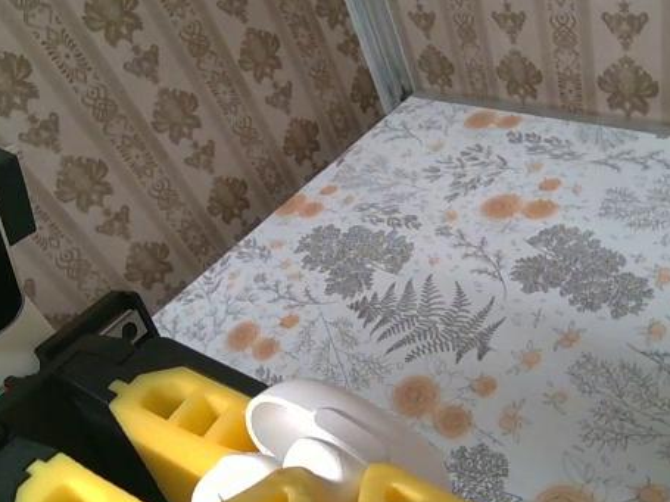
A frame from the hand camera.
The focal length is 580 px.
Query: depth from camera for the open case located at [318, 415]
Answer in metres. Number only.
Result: 0.108
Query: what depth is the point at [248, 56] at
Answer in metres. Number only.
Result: 0.766
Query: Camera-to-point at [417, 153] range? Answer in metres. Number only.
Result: 0.743
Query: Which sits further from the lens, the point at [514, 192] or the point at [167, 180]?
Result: point at [167, 180]
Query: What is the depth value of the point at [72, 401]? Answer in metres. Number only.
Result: 0.148
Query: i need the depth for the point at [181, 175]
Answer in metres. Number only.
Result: 0.755
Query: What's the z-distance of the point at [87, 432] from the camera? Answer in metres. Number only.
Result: 0.152
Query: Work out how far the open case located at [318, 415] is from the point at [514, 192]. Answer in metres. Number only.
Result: 0.555
